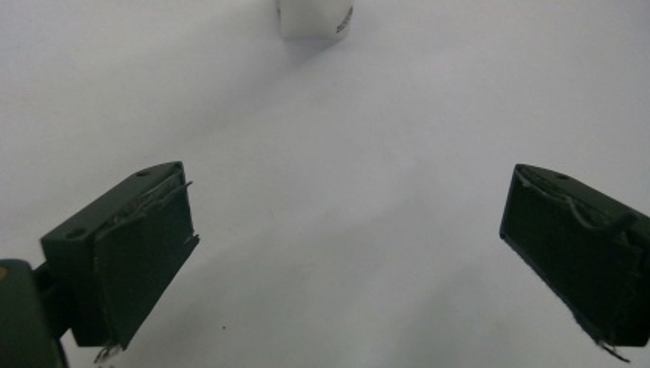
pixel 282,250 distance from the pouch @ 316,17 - 120 millimeters.
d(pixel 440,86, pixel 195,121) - 126 millimeters.
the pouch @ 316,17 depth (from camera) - 171 millimeters.
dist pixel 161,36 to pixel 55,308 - 161 millimeters.
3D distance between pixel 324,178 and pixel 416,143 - 49 millimeters.
